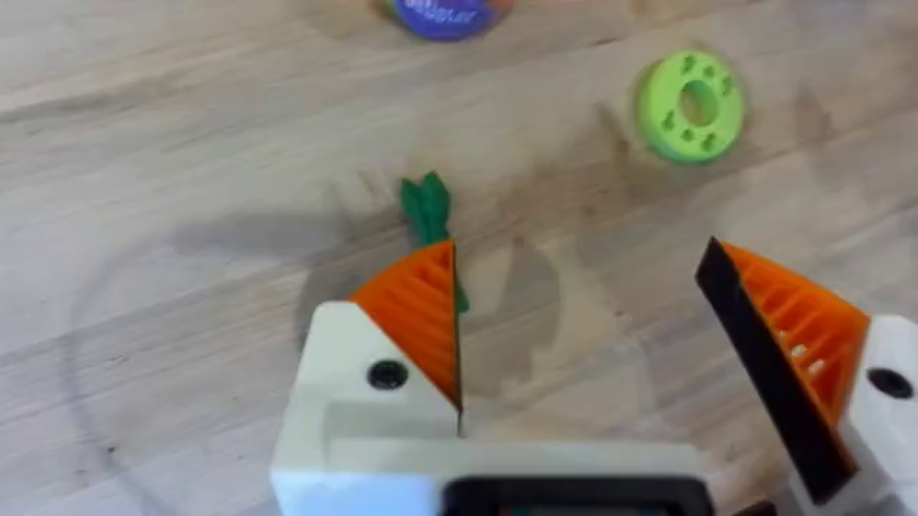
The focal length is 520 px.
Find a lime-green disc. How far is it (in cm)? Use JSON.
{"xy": [689, 103], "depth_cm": 46.2}
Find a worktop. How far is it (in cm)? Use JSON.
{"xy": [174, 215], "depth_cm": 34.1}
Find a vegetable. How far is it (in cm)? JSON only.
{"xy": [426, 208], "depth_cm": 37.6}
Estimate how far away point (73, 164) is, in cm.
32.8
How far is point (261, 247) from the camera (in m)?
0.353
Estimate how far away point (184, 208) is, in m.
0.343
